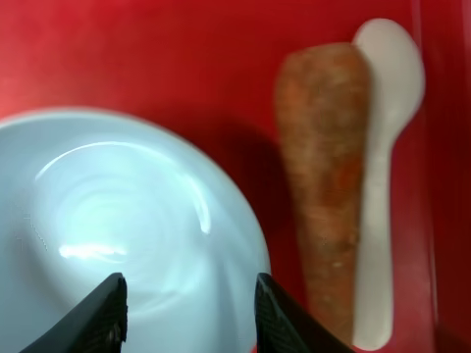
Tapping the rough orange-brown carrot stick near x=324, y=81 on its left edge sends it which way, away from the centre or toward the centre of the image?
away from the centre
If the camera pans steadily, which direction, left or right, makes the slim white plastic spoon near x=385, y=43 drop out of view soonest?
left
